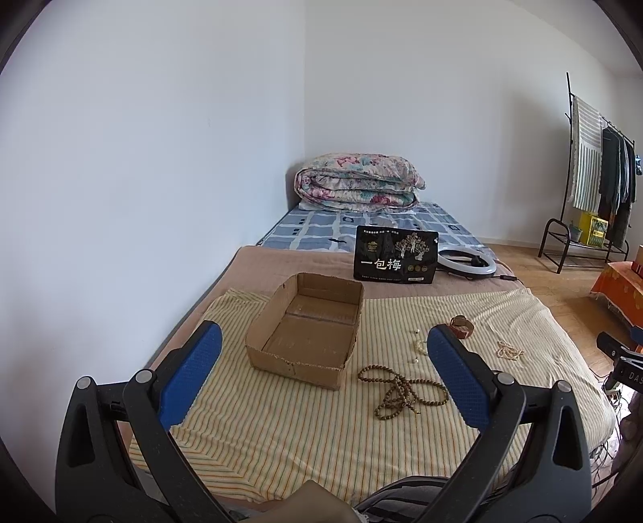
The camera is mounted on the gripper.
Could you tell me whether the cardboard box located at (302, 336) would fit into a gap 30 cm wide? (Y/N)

Y

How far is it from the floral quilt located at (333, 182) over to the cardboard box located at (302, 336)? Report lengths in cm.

about 103.8 cm

